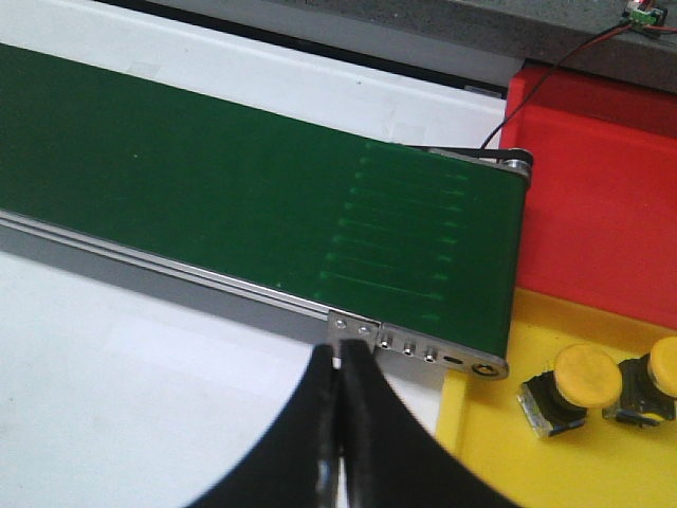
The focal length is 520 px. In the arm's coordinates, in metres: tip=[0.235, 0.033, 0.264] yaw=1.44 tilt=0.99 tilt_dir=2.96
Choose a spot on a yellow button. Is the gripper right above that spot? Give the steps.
Yellow button: pixel (588, 380)
Where the gripper would land: below the picture
Gap right in the picture ≈ 0.151 m
Gap up in the picture ≈ 0.070 m
Picture right, in the arm's axes = (cos(yaw), sin(yaw)) = (cos(1.44), sin(1.44)) = (0.130, 0.991)
Picture up, in the arm's axes = (-sin(yaw), cos(yaw)) = (-0.991, 0.130)
Move = gap right · picture right + gap up · picture up = 0.151 · (0.130, 0.991) + 0.070 · (-0.991, 0.130) = (-0.050, 0.159) m
Goal = tip + move = (0.235, 0.033) + (-0.050, 0.159) = (0.185, 0.192) m
Distance to move = √((-0.050)² + 0.159²) = 0.167 m
Lined up (within 0.02 m)? 0.167 ≥ 0.02, so no
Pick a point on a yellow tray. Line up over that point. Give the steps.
Yellow tray: pixel (607, 463)
Where the gripper would land: below the picture
Gap right in the picture ≈ 0.188 m
Gap up in the picture ≈ 0.043 m
Picture right, in the arm's axes = (cos(yaw), sin(yaw)) = (cos(1.44), sin(1.44)) = (0.130, 0.991)
Picture up, in the arm's axes = (-sin(yaw), cos(yaw)) = (-0.991, 0.130)
Move = gap right · picture right + gap up · picture up = 0.188 · (0.130, 0.991) + 0.043 · (-0.991, 0.130) = (-0.018, 0.192) m
Goal = tip + move = (0.235, 0.033) + (-0.018, 0.192) = (0.217, 0.225) m
Distance to move = √((-0.018)² + 0.192²) = 0.193 m
Lined up to begin with (within 0.02 m)? 0.193 ≥ 0.02, so no
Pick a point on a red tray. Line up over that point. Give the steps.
Red tray: pixel (600, 216)
Where the gripper would land: below the picture
Gap right in the picture ≈ 0.241 m
Gap up in the picture ≈ 0.243 m
Picture right, in the arm's axes = (cos(yaw), sin(yaw)) = (cos(1.44), sin(1.44)) = (0.130, 0.991)
Picture up, in the arm's axes = (-sin(yaw), cos(yaw)) = (-0.991, 0.130)
Move = gap right · picture right + gap up · picture up = 0.241 · (0.130, 0.991) + 0.243 · (-0.991, 0.130) = (-0.209, 0.270) m
Goal = tip + move = (0.235, 0.033) + (-0.209, 0.270) = (0.026, 0.303) m
Distance to move = √((-0.209)² + 0.270²) = 0.341 m
Lined up to begin with (within 0.02 m)? 0.341 ≥ 0.02, so no
